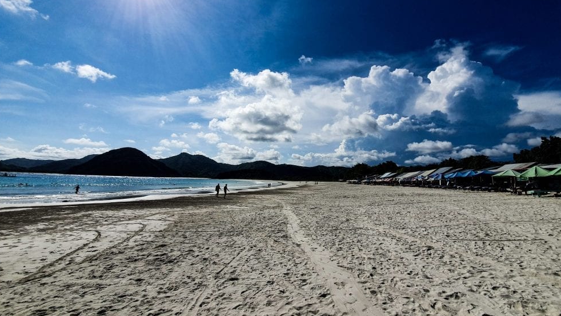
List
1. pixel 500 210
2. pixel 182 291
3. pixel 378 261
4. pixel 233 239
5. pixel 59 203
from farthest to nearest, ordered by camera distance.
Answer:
pixel 59 203, pixel 500 210, pixel 233 239, pixel 378 261, pixel 182 291

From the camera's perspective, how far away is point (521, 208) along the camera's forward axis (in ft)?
47.1

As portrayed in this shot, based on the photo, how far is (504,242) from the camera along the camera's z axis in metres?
7.50

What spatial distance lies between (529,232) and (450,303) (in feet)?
23.3

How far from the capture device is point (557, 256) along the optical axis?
6167mm

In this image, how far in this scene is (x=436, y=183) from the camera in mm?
51297

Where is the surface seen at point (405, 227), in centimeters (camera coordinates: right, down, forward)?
(512, 283, 1028)

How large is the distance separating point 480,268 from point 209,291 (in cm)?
587

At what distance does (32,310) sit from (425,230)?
1101 centimetres

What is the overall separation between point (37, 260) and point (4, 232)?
226 inches

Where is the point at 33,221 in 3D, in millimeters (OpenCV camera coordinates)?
(-12206, 3158, 12804)

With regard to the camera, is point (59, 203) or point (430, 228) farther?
point (59, 203)

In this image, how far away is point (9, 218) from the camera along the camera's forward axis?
1375 centimetres

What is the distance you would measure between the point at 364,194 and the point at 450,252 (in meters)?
26.3

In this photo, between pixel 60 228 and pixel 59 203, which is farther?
pixel 59 203

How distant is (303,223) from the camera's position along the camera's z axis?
39.2 feet

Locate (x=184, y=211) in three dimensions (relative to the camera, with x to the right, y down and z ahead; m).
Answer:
(-6.35, 3.57, 17.08)

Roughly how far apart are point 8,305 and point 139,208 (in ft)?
49.1

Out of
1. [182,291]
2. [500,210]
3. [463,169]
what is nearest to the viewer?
[182,291]

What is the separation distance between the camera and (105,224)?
39.1 feet

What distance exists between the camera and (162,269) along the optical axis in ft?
19.8

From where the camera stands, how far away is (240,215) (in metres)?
14.9

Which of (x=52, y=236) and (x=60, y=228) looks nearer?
(x=52, y=236)
